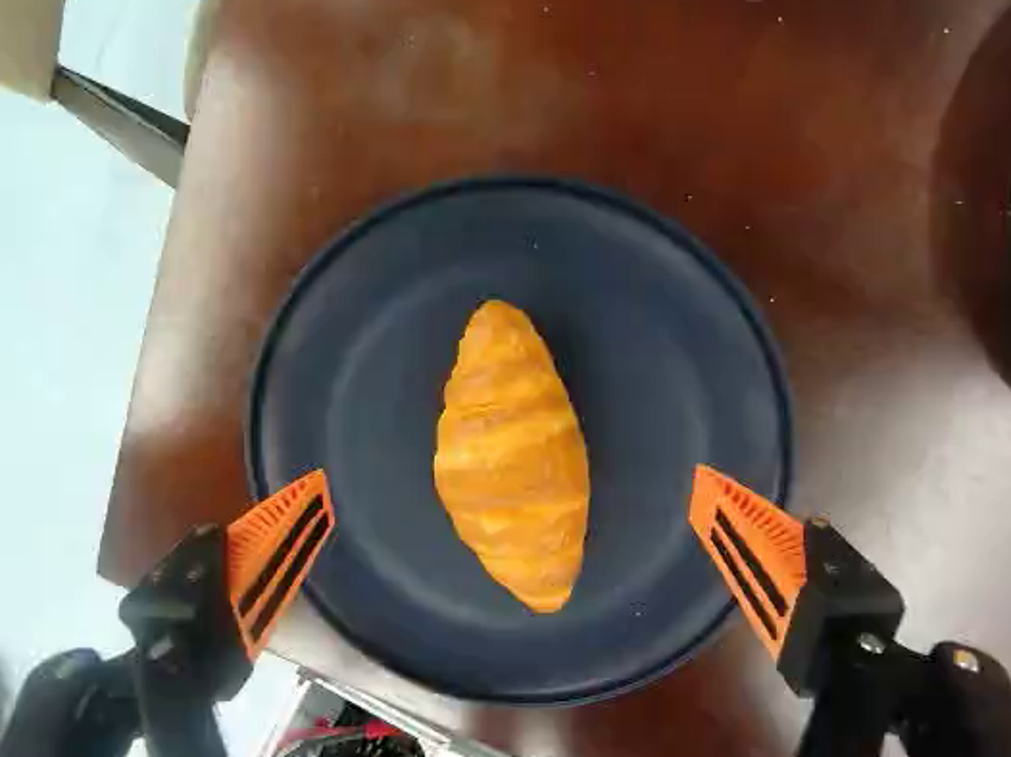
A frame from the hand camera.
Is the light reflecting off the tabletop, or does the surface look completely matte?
Light is reflecting off it

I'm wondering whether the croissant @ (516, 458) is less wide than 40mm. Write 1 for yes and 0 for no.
0

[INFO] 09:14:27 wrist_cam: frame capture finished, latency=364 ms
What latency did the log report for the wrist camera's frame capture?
364 ms

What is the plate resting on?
The plate is resting on a brown table.

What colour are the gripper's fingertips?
Orange

